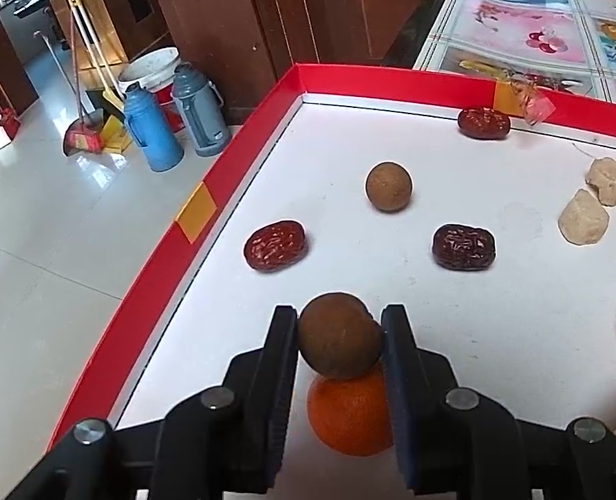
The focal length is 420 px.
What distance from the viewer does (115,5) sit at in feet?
5.03

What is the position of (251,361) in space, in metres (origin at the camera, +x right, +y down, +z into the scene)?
(-0.014, 0.027, 0.098)

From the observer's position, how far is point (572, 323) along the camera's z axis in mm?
144

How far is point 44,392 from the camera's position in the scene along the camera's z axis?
105.3 cm

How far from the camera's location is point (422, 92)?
0.766ft

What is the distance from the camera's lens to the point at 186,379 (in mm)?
161

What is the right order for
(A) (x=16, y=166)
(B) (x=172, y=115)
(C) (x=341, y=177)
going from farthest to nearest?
1. (A) (x=16, y=166)
2. (B) (x=172, y=115)
3. (C) (x=341, y=177)

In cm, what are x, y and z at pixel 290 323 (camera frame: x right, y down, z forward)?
(-0.5, 2.0, 11.4)

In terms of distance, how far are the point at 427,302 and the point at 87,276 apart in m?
1.42

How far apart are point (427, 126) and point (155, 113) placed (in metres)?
1.45

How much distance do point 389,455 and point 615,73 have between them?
0.33m

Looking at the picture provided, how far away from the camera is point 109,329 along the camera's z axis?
0.489 feet

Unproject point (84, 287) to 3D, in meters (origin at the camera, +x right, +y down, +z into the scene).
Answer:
(-0.760, 0.138, 1.294)

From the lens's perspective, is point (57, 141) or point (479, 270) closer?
point (479, 270)

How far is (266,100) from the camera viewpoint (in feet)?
0.74

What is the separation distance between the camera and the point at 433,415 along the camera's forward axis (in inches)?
3.05

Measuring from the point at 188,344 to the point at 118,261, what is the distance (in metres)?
1.31

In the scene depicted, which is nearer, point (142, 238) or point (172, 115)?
point (142, 238)

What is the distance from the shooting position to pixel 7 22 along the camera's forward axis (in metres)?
2.79

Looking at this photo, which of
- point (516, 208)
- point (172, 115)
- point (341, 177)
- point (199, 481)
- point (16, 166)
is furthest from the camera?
point (16, 166)

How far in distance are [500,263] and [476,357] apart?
46 mm

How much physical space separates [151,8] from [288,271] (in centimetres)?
206.4

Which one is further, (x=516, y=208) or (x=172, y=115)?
(x=172, y=115)
